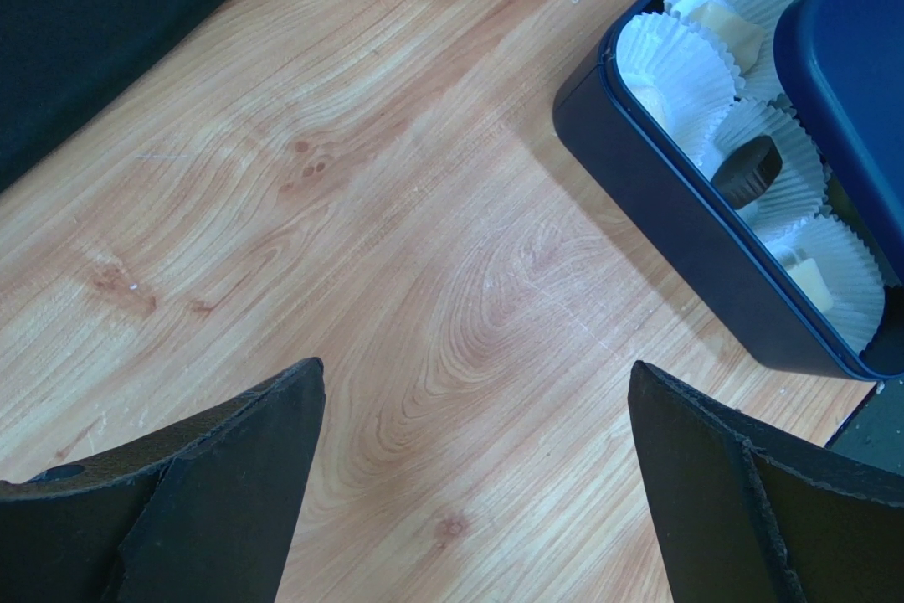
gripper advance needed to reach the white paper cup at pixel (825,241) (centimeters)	10.6
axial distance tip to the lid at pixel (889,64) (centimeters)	12.4
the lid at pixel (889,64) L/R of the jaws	right
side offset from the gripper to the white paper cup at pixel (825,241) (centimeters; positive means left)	-16.3
